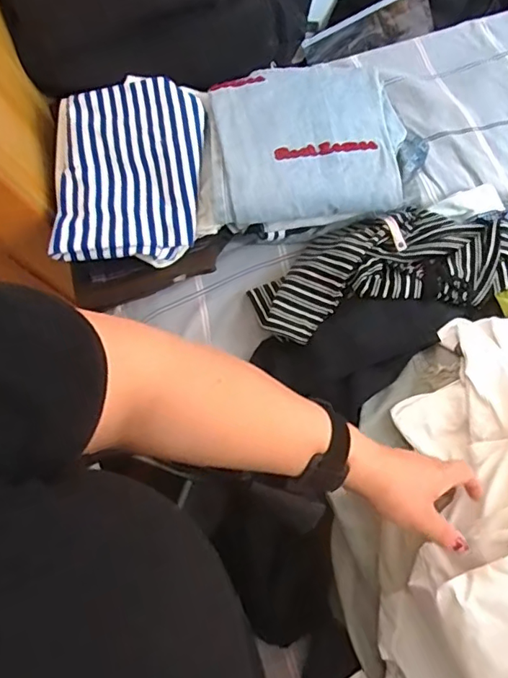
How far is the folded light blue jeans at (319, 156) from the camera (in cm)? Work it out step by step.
Endpoints: (210, 126), (404, 126)
Real span ≈ 29.5 cm
Apparent span = 404 - 210 = 194 px
Focal length ≈ 530 px
Depth = focal length · real span / apparent span = 530 · 29.5 / 194 = 80.6 cm
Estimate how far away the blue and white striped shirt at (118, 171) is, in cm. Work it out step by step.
Endpoints: (156, 76), (155, 267)
Real span ≈ 27.7 cm
Apparent span = √((156 - 155)² + (267 - 76)²) = 191 px
Depth = focal length · real span / apparent span = 530 · 27.7 / 191 = 76.9 cm
